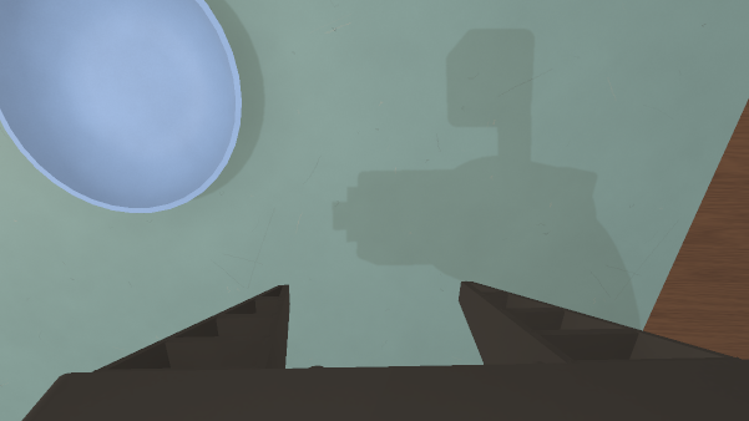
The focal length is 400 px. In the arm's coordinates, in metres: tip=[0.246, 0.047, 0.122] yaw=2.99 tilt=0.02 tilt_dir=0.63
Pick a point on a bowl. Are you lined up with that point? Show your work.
Bowl: pixel (111, 77)
Going straight down, the gripper lands at: (349, 178)
Error right in the image ≈ -0.131 m
Error up in the image ≈ 0.059 m
Image right, in the arm's axes = (cos(yaw), sin(yaw)) = (cos(2.99), sin(2.99)) = (-0.989, 0.151)
Image up, in the arm's axes = (-sin(yaw), cos(yaw)) = (-0.151, -0.989)
Move = error right · image right + error up · image up = -0.131 · (-0.989, 0.151) + 0.059 · (-0.151, -0.989) = (0.121, -0.078) m
Target = tip + move = (0.246, 0.047) + (0.121, -0.078) = (0.367, -0.031) m
Distance to move = √(0.121² + (-0.078)²) = 0.144 m
Lined up (within 0.02 m)? 0.144 ≥ 0.02, so no
